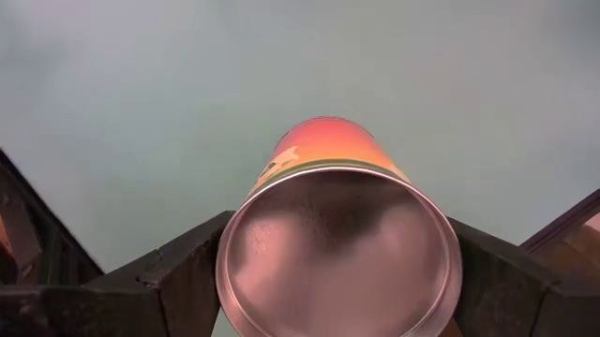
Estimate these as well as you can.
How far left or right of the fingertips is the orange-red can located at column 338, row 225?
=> right 1 mm
